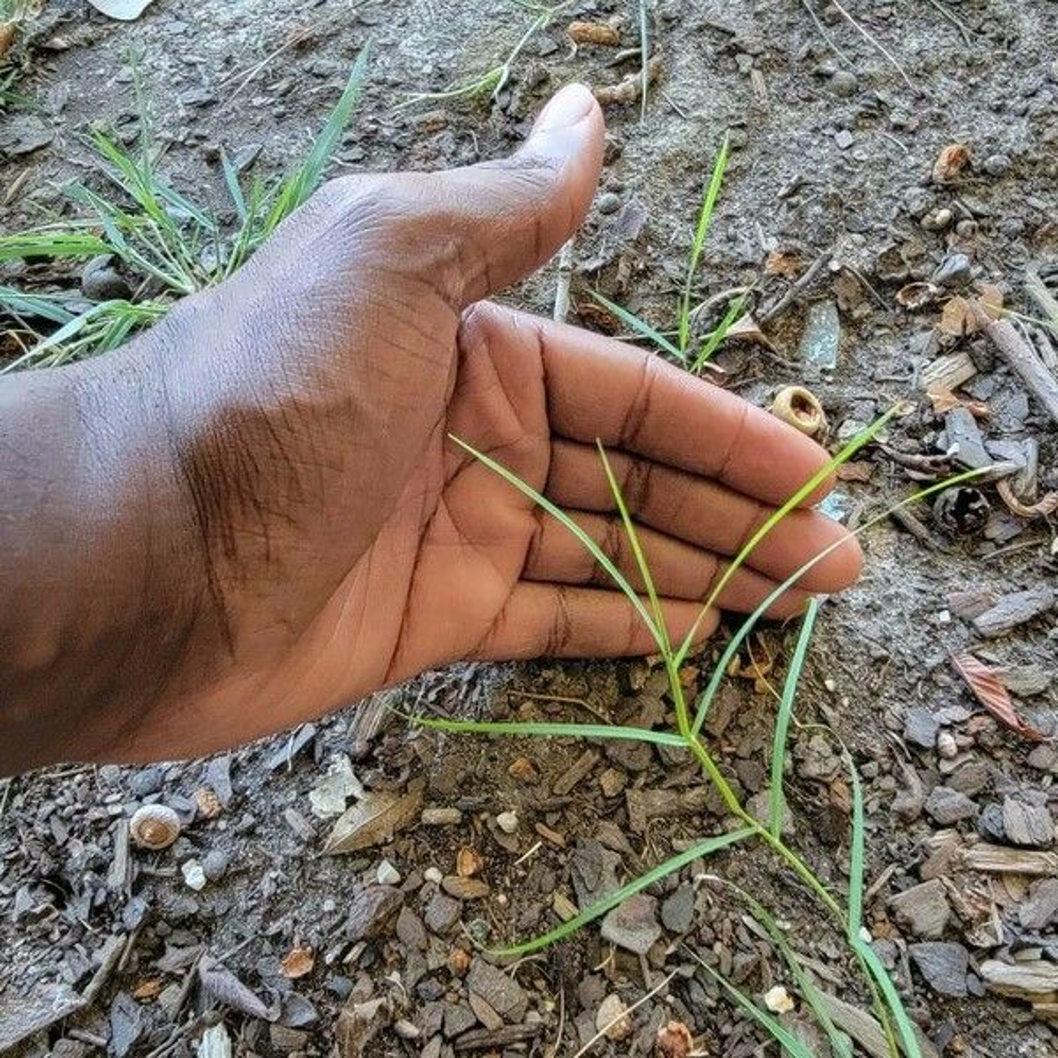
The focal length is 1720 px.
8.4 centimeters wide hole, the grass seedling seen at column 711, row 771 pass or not No.
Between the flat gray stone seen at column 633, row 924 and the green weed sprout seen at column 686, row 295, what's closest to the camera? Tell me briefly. I'd say the flat gray stone.
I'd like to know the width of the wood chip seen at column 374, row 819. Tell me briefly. It measures about 1.2 centimeters.
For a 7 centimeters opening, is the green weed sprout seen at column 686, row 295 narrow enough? Yes.
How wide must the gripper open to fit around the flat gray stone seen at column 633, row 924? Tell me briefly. Approximately 1.5 centimeters.
